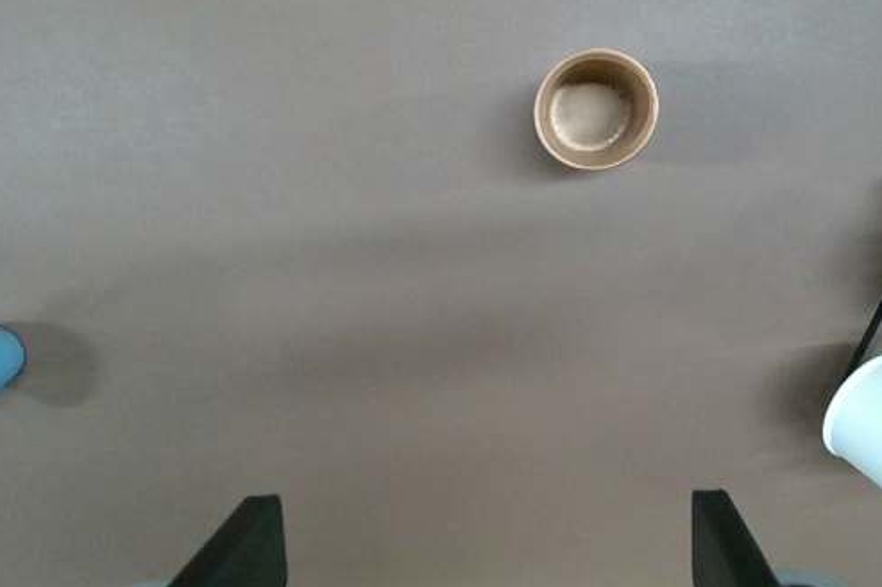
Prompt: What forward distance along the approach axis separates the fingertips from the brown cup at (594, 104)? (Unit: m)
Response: 0.416 m

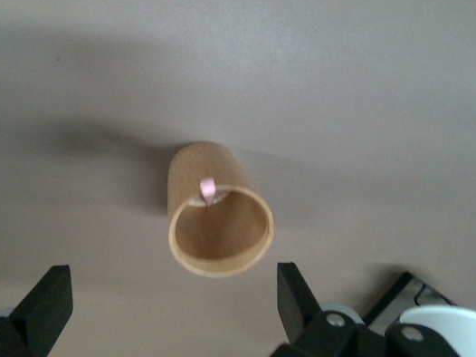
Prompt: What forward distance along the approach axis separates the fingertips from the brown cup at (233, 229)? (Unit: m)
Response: 0.166 m

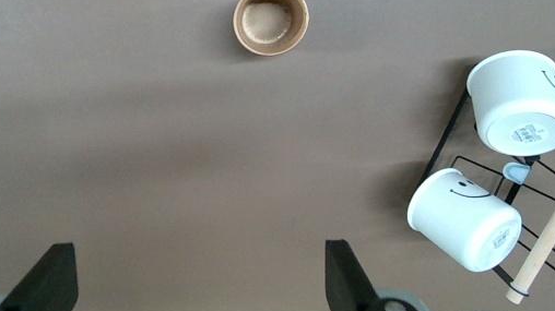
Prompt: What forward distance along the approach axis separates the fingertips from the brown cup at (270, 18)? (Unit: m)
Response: 0.420 m

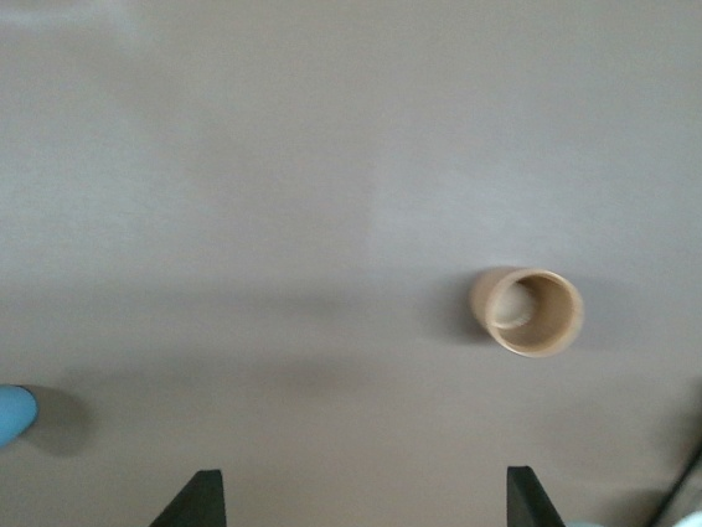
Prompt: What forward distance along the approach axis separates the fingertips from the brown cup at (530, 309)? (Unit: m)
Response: 0.374 m

